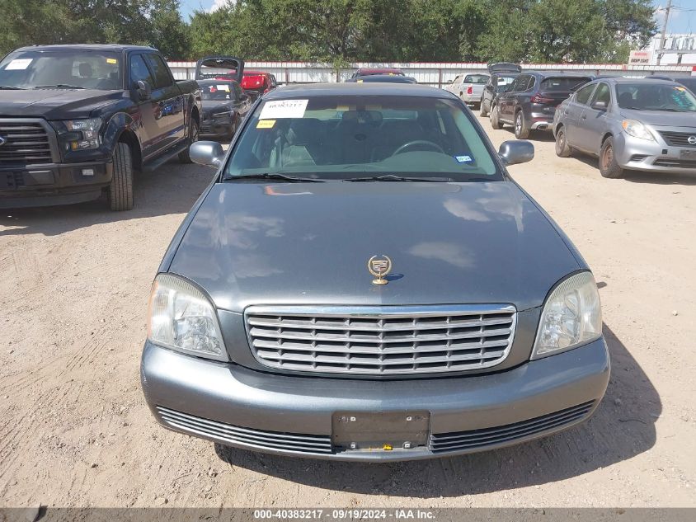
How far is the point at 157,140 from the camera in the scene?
8424 mm

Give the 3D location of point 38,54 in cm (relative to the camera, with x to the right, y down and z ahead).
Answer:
(-407, -271, 786)

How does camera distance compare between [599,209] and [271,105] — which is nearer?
[271,105]

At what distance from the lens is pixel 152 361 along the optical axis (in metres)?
2.49

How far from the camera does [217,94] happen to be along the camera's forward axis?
42.9 feet

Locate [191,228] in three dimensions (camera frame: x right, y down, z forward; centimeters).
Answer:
(-78, -16, 299)

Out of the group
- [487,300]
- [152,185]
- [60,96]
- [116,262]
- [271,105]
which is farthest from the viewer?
[152,185]

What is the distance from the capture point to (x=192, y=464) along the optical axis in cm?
282

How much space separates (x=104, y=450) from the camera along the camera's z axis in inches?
114

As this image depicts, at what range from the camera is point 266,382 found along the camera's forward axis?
235 cm

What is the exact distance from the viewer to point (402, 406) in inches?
89.1

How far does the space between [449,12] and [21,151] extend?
41656 mm

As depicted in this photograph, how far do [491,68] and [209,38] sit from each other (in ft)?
72.9

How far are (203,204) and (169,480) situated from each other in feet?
4.70

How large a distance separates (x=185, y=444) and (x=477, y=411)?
1503 mm

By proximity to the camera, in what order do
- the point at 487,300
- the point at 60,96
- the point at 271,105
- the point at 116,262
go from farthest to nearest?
the point at 60,96 → the point at 116,262 → the point at 271,105 → the point at 487,300

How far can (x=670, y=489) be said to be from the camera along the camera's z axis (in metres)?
2.63

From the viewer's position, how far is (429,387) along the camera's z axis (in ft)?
7.60

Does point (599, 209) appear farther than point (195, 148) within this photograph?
Yes

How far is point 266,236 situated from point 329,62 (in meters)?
36.3

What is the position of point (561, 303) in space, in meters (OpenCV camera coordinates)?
(0.89, 0.18, 2.51)

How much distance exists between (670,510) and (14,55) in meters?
8.77

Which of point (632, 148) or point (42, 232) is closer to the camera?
point (42, 232)
